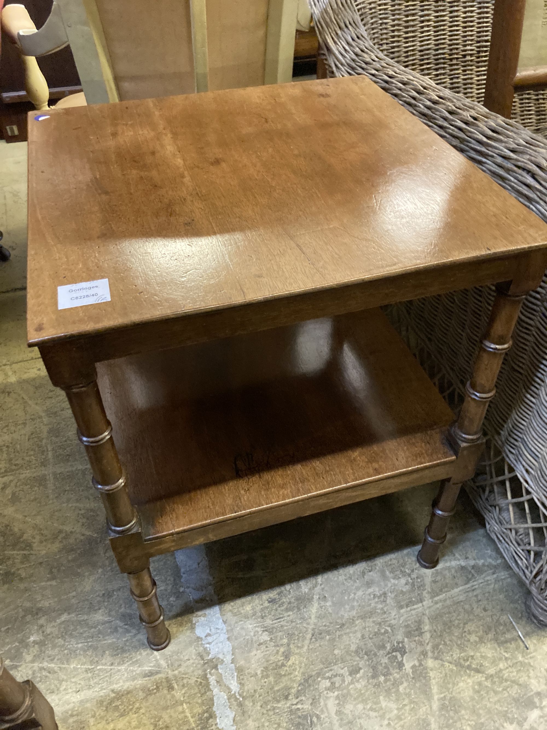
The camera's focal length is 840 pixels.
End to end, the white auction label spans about 5.3cm.
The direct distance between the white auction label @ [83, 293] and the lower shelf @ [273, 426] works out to 36.7cm.
